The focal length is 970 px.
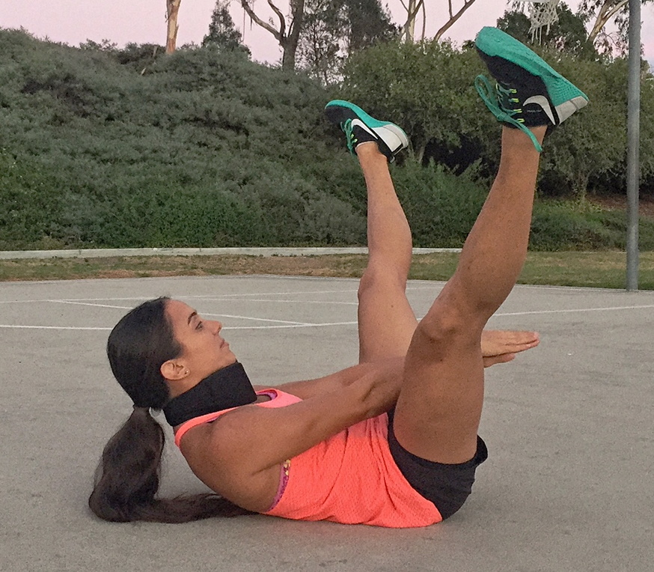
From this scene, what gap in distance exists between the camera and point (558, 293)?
12.4m

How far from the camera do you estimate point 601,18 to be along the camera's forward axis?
48438 millimetres

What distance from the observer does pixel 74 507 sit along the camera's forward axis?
11.2 ft

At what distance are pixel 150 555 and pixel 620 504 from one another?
5.35ft

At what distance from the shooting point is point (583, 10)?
49250mm

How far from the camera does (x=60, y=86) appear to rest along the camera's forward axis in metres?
30.6

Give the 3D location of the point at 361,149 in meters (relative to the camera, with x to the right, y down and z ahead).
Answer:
(0.17, -0.65, 4.62)

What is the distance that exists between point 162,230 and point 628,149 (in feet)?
49.1

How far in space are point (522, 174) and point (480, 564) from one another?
112 centimetres

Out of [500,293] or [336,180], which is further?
[336,180]

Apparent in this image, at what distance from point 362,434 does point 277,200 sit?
24.5 m

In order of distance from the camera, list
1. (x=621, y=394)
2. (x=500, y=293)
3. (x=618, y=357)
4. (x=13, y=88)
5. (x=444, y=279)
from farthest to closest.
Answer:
(x=13, y=88) → (x=444, y=279) → (x=618, y=357) → (x=621, y=394) → (x=500, y=293)

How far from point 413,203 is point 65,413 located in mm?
25057

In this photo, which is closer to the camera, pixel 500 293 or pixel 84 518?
pixel 500 293

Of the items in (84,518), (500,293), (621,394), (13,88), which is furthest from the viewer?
(13,88)

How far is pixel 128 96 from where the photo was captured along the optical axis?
31.4 m

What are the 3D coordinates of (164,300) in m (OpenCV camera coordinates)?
(-0.52, 0.05, 3.14)

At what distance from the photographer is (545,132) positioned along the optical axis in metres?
2.71

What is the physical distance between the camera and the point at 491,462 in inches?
157

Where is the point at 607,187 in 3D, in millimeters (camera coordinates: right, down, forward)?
(11566, -4051, 40000)

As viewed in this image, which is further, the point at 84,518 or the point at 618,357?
the point at 618,357

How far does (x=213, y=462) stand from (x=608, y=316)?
717cm

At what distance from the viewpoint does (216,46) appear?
34.9 m
